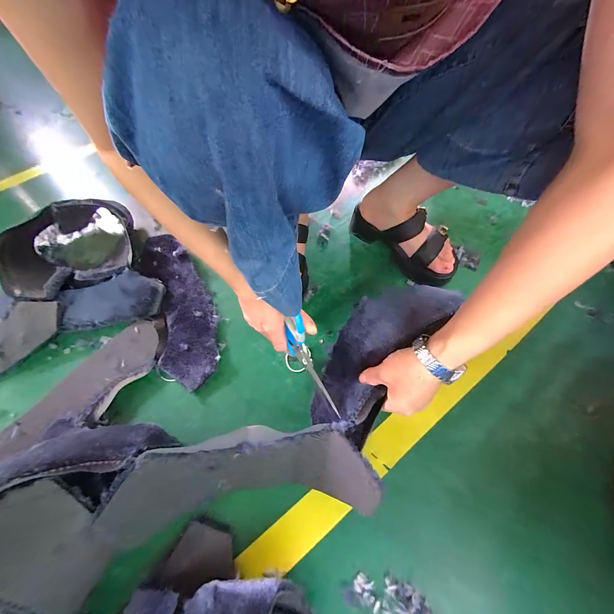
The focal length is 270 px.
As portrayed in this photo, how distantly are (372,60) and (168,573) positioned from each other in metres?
0.548

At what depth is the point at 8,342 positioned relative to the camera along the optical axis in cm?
44.6

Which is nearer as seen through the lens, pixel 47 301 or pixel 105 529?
pixel 105 529

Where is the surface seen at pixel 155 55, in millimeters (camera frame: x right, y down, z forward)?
(-77, -129, 139)

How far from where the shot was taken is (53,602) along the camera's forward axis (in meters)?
0.264

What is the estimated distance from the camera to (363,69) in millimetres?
217

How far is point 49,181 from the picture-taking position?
1.183 metres

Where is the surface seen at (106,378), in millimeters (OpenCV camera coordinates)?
(-318, 113, 430)

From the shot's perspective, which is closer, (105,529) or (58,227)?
(105,529)

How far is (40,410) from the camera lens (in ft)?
1.361

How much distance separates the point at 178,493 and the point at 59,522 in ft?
0.355

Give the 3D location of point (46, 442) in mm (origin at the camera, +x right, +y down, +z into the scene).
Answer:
(-320, 166, 334)

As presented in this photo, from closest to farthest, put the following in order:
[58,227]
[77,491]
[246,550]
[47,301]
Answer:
[77,491], [246,550], [47,301], [58,227]

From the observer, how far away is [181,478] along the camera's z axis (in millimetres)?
326

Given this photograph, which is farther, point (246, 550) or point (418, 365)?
point (246, 550)

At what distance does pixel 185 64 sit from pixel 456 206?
2.095 feet

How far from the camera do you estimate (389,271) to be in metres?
0.517

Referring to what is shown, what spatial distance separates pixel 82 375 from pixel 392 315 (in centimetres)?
49.8

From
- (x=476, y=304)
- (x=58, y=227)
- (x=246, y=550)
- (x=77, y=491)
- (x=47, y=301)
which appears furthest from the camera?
(x=58, y=227)

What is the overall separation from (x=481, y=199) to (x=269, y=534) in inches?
29.52

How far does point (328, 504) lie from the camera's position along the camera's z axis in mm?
350

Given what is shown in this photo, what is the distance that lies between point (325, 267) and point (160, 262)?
0.322 m

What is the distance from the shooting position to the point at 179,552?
1.063 ft
